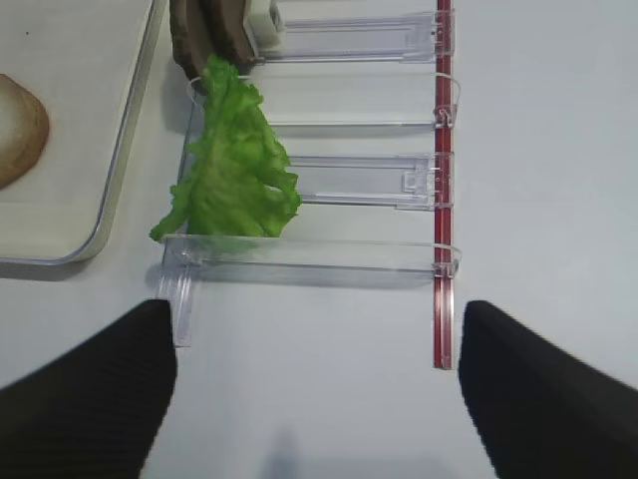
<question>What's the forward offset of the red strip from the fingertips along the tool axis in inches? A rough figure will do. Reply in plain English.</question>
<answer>Looking down the gripper's axis, the fingertips are behind the red strip by 7in.</answer>
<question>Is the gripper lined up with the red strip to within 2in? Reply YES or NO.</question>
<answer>NO</answer>
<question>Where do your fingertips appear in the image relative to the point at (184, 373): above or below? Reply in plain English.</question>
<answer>In the image, the fingertips are above the point at (184, 373).</answer>
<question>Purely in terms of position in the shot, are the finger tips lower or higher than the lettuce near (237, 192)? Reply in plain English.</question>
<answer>The finger tips are lower in the shot.</answer>
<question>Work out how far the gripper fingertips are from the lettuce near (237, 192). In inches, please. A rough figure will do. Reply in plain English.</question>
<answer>Distance from the claw tips to the lettuce is estimated at 7in.</answer>
